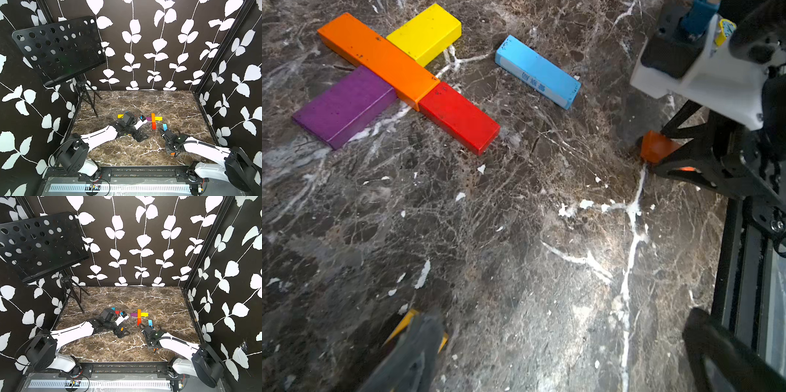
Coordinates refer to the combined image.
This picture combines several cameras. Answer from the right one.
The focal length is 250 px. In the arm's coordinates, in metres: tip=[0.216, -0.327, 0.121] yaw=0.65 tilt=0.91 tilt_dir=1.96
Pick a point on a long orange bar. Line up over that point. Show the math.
Long orange bar: pixel (378, 57)
Spot straight below the gripper: (513, 304)
Offset right in the picture: about -0.124 m
Offset up in the picture: about 0.172 m
Picture right, in the arm's axes = (cos(yaw), sin(yaw)) = (cos(0.65), sin(0.65)) = (0.796, 0.605)
Picture up, in the arm's axes = (-sin(yaw), cos(yaw)) = (-0.605, 0.796)
Move = offset right * picture right + offset up * picture up = -0.124 * (0.796, 0.605) + 0.172 * (-0.605, 0.796) = (-0.203, 0.062) m
Target = tip + move = (0.216, -0.327) + (-0.203, 0.062) = (0.013, -0.265) m
Length of the move = sqrt((-0.203)^2 + 0.062^2) = 0.212 m
Already lined up (within 0.02 m)? 0.212 >= 0.02, so no
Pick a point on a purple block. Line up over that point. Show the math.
Purple block: pixel (344, 106)
Spot straight below the gripper: (513, 304)
Offset right in the picture: about -0.135 m
Offset up in the picture: about 0.125 m
Picture right, in the arm's axes = (cos(yaw), sin(yaw)) = (cos(0.65), sin(0.65)) = (0.796, 0.605)
Picture up, in the arm's axes = (-sin(yaw), cos(yaw)) = (-0.605, 0.796)
Move = offset right * picture right + offset up * picture up = -0.135 * (0.796, 0.605) + 0.125 * (-0.605, 0.796) = (-0.183, 0.018) m
Target = tip + move = (0.216, -0.327) + (-0.183, 0.018) = (0.033, -0.309) m
Length of the move = sqrt((-0.183)^2 + 0.018^2) = 0.184 m
Already lined up (within 0.02 m)? 0.184 >= 0.02, so no
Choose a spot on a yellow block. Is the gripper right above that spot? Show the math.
Yellow block: pixel (424, 34)
Spot straight below the gripper: (513, 304)
Offset right in the picture: about -0.096 m
Offset up in the picture: about 0.205 m
Picture right, in the arm's axes = (cos(yaw), sin(yaw)) = (cos(0.65), sin(0.65)) = (0.796, 0.605)
Picture up, in the arm's axes = (-sin(yaw), cos(yaw)) = (-0.605, 0.796)
Move = offset right * picture right + offset up * picture up = -0.096 * (0.796, 0.605) + 0.205 * (-0.605, 0.796) = (-0.200, 0.105) m
Target = tip + move = (0.216, -0.327) + (-0.200, 0.105) = (0.016, -0.222) m
Length of the move = sqrt((-0.200)^2 + 0.105^2) = 0.226 m
Lined up (within 0.02 m)? 0.226 >= 0.02, so no
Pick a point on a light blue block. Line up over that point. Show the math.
Light blue block: pixel (537, 71)
Spot straight below the gripper: (513, 304)
Offset right in the picture: about 0.006 m
Offset up in the picture: about 0.199 m
Picture right, in the arm's axes = (cos(yaw), sin(yaw)) = (cos(0.65), sin(0.65)) = (0.796, 0.605)
Picture up, in the arm's axes = (-sin(yaw), cos(yaw)) = (-0.605, 0.796)
Move = offset right * picture right + offset up * picture up = 0.006 * (0.796, 0.605) + 0.199 * (-0.605, 0.796) = (-0.116, 0.162) m
Target = tip + move = (0.216, -0.327) + (-0.116, 0.162) = (0.100, -0.165) m
Length of the move = sqrt((-0.116)^2 + 0.162^2) = 0.199 m
Already lined up (within 0.02 m)? 0.199 >= 0.02, so no
